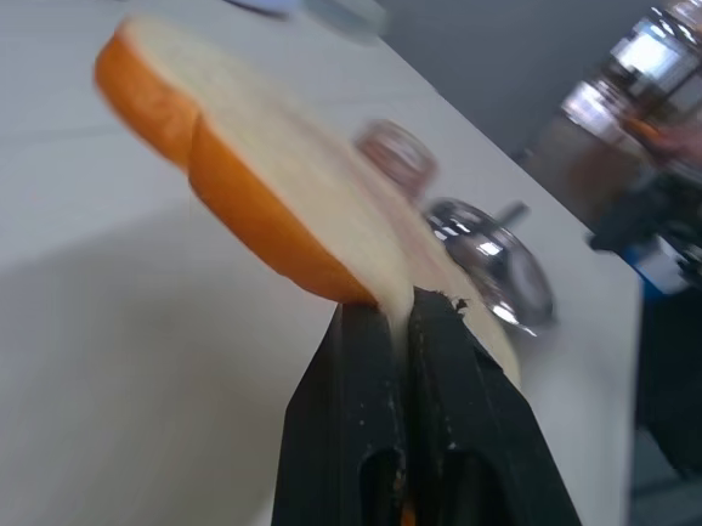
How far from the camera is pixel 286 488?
0.198ft

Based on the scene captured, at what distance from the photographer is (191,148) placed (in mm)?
73

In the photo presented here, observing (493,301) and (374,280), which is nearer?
(374,280)

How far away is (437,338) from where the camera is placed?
7.2cm

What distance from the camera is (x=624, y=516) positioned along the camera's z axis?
315 millimetres

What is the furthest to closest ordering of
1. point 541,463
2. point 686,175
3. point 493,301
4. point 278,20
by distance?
point 278,20, point 493,301, point 686,175, point 541,463

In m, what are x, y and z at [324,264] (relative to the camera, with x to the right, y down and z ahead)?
(-0.004, 0.000, 0.074)

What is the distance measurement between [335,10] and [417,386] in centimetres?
66.8

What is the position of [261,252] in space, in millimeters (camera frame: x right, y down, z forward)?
(-14, -2, 74)

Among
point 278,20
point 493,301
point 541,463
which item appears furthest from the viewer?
point 278,20

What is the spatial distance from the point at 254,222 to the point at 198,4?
48.7cm

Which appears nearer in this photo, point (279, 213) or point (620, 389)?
point (279, 213)

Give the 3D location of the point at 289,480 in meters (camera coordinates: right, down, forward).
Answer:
(-0.008, 0.028, 0.061)

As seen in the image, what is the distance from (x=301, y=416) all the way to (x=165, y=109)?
0.051m

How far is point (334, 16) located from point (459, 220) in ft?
1.266

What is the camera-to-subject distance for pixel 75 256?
0.221m

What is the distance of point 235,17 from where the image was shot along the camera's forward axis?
49.1 centimetres

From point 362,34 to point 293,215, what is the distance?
0.677m

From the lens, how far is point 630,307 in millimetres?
573

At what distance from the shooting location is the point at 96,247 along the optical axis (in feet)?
0.757

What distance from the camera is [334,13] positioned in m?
0.636

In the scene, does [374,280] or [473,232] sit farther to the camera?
[473,232]

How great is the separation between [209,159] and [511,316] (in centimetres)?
35.0
